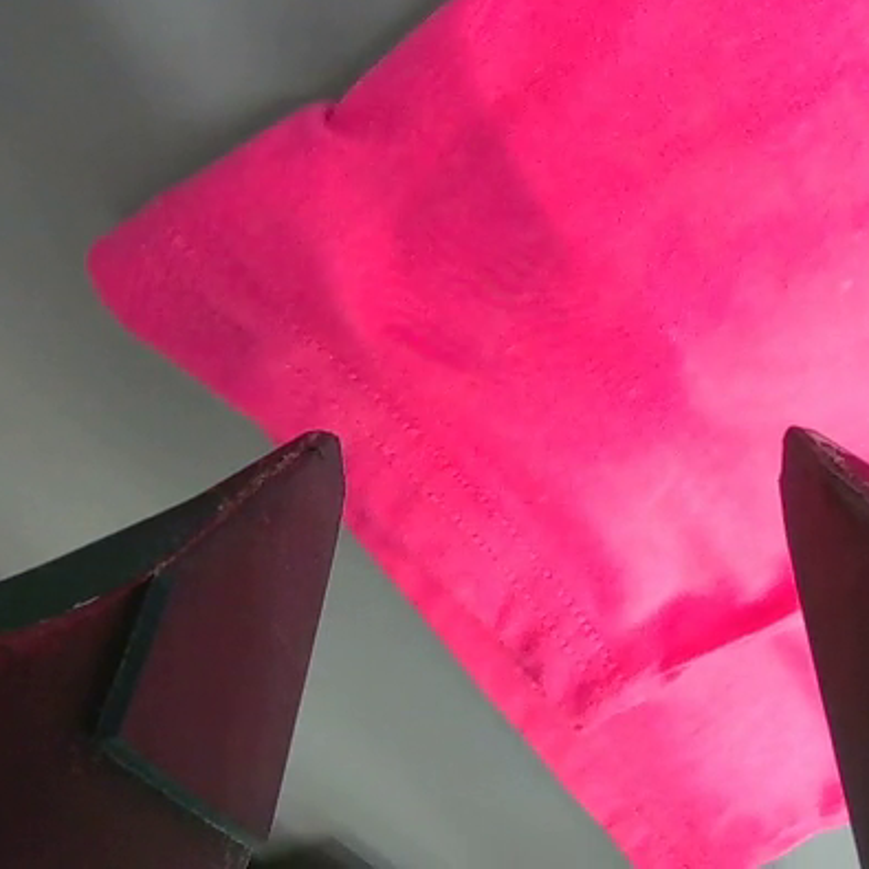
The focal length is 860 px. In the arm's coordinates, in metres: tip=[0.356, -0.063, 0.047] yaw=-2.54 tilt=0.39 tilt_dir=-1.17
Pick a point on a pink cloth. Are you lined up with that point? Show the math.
Pink cloth: at (841, 133)
Spot straight below the gripper: (547, 367)
Gap right in the image ≈ 0.054 m
Gap up in the image ≈ 0.047 m
Image right, in the arm's axes = (cos(yaw), sin(yaw)) = (cos(-2.54), sin(-2.54)) = (-0.824, -0.566)
Image up, in the arm's axes = (-sin(yaw), cos(yaw)) = (0.566, -0.824)
Move = gap right * image right + gap up * image up = 0.054 * (-0.824, -0.566) + 0.047 * (0.566, -0.824) = (-0.018, -0.069) m
Target = tip + move = (0.356, -0.063) + (-0.018, -0.069) = (0.338, -0.132) m
Length of the move = sqrt((-0.018)^2 + (-0.069)^2) = 0.071 m
Lined up (within 0.02 m)? 0.071 >= 0.02, so no
